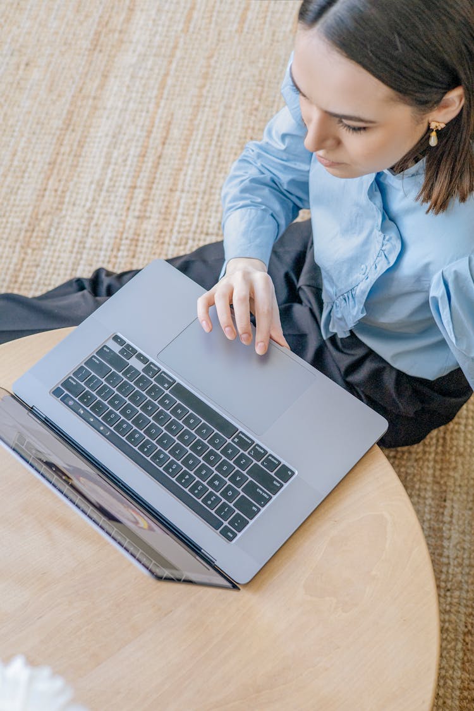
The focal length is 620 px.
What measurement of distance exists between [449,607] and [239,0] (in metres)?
1.64

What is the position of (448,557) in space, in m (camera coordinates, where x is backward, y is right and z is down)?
(-1.19, 0.41, 0.39)

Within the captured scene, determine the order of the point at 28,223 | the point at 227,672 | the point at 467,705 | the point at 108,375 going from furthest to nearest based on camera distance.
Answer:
the point at 28,223 → the point at 467,705 → the point at 108,375 → the point at 227,672

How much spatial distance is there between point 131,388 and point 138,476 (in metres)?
0.11

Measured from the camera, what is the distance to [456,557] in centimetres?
119

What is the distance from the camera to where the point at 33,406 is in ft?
2.35

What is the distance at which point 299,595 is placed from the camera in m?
0.63

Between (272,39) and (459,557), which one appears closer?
(459,557)

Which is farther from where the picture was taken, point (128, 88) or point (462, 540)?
point (128, 88)

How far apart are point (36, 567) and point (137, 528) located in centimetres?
13

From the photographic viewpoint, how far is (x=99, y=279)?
3.33 feet

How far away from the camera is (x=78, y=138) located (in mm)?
1619

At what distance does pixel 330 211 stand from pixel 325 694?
23.3 inches

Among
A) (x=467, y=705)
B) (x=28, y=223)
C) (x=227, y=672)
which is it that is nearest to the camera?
(x=227, y=672)

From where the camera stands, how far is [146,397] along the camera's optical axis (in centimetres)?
72

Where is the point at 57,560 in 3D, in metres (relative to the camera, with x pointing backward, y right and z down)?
(-0.65, -0.19, 0.22)

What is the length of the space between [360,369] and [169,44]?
123 centimetres

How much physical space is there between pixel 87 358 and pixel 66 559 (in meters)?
0.23

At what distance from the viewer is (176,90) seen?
5.40ft

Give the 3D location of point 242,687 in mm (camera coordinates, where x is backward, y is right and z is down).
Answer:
(-587, 5, 317)

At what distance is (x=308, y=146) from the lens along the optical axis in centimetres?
65

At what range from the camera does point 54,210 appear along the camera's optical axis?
5.07 ft

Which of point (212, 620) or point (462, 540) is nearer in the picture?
point (212, 620)
